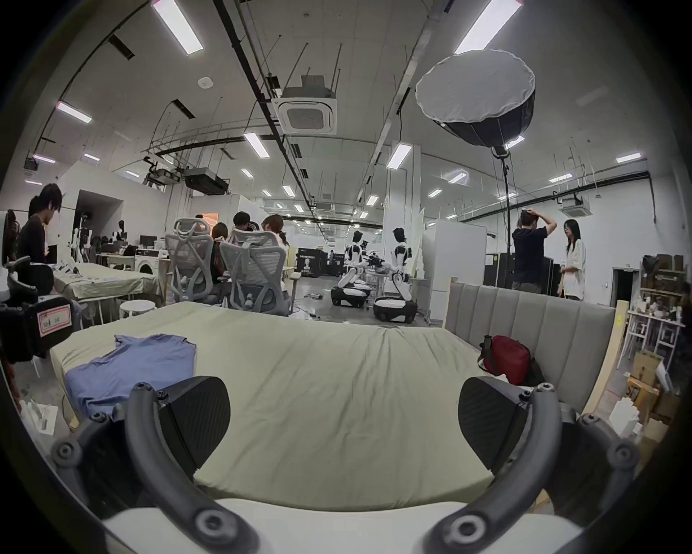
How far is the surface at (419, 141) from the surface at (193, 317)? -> Somewhere around 712.7 centimetres.
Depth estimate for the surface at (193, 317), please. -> 97.1 centimetres, roughly.
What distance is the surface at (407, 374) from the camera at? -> It's roughly 69.8 centimetres from the lens.
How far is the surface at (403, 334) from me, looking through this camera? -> 119.0 centimetres from the camera.
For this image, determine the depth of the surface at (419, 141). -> 536.4 centimetres.
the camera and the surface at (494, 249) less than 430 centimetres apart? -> No.
